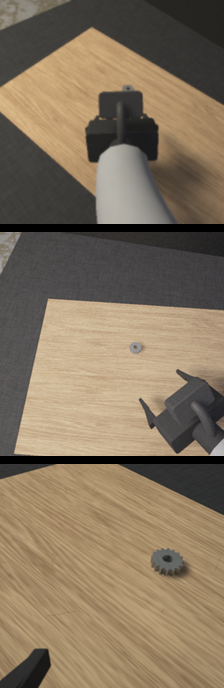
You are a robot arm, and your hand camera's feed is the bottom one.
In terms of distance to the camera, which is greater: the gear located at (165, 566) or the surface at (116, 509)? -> the surface at (116, 509)
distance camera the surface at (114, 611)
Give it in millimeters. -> 164 mm
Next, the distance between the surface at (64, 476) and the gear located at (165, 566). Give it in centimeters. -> 20.1 cm
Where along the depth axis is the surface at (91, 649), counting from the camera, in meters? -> 0.145 m
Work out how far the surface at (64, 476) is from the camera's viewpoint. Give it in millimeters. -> 303 mm
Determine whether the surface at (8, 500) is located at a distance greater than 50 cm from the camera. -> no
